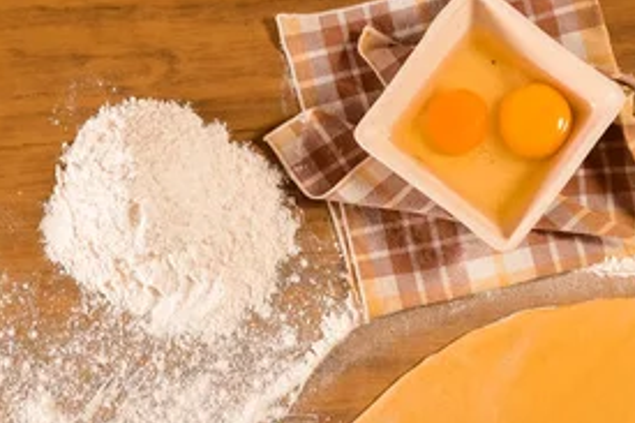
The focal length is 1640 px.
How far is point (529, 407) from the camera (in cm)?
89.8
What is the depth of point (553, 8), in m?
0.934
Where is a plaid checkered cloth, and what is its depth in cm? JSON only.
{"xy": [409, 220], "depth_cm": 91.8}
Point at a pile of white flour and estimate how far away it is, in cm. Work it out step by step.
Position in the image: (169, 218)
Opposite edges: (65, 151), (273, 287)
Span in the image = sqrt((273 - 65)^2 + (287 - 151)^2) = 249 px
Physical span: about 13.7 cm
Distance = focal length * physical span / span in the image = 1640 * 13.7 / 249 = 90.2 cm
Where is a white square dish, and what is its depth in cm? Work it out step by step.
Position in the image: (536, 63)
Opposite edges: (354, 132), (619, 86)
Span in the image = sqrt((619 - 354)^2 + (132 - 86)^2) = 269 px
Physical span: about 14.2 cm
Distance = focal length * physical span / span in the image = 1640 * 14.2 / 269 = 86.6 cm
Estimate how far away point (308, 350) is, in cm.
92.0
